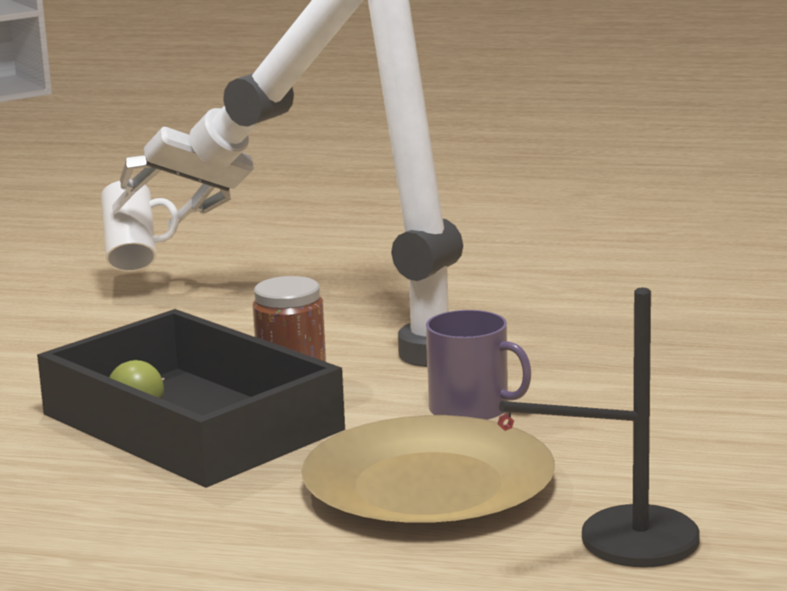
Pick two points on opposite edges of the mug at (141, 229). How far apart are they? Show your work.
Actual size ≈ 10.5 cm
Edges: (138, 190), (144, 268)
Apparent size = √((144 - 138)² + (268 - 190)²) = 78 px
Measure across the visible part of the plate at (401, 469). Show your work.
Actual size ≈ 26.1 cm
Edges: (301, 469), (554, 469)
Apparent size = 554 - 301 = 253 px
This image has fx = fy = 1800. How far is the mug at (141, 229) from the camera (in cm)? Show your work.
Distance from the camera = focal length · actual size / apparent size = 1800 · 10.5 / 78 = 242.3 cm
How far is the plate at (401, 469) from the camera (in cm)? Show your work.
Distance from the camera = focal length · actual size / apparent size = 1800 · 26.1 / 253 = 185.7 cm
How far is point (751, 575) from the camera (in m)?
1.666
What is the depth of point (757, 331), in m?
2.262
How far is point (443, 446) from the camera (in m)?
1.949
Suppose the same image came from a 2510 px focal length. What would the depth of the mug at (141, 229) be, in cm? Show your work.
Distance from the camera = focal length · actual size / apparent size = 2510 · 10.5 / 78 = 337.9 cm
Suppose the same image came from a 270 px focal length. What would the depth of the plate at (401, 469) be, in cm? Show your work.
Distance from the camera = focal length · actual size / apparent size = 270 · 26.1 / 253 = 27.9 cm
